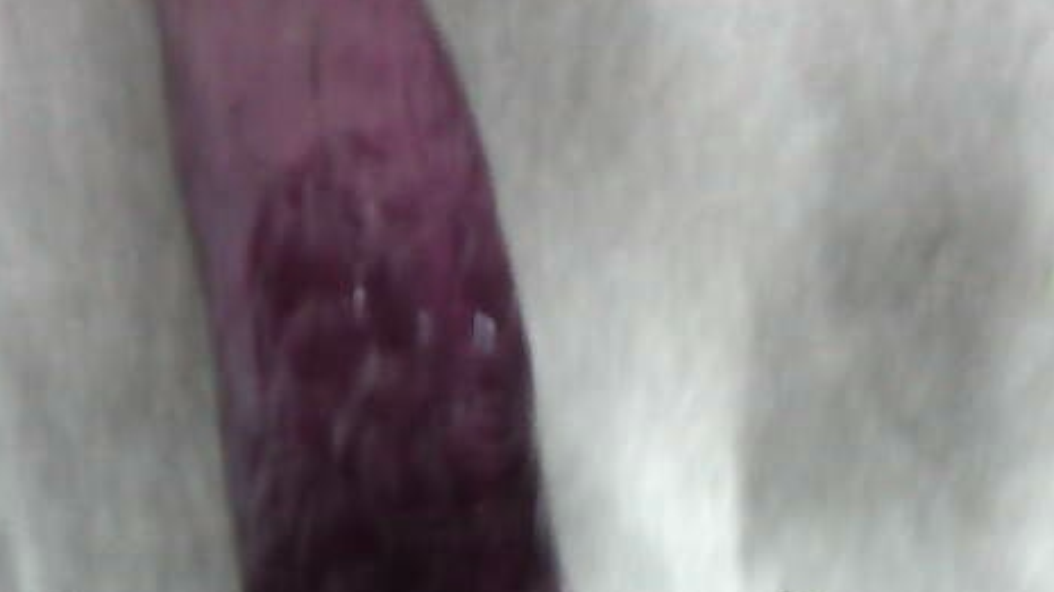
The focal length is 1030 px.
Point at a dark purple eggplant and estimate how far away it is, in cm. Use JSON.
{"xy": [391, 565], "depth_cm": 11.4}
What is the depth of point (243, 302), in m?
0.117
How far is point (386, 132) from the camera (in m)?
0.114
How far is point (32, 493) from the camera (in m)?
0.149
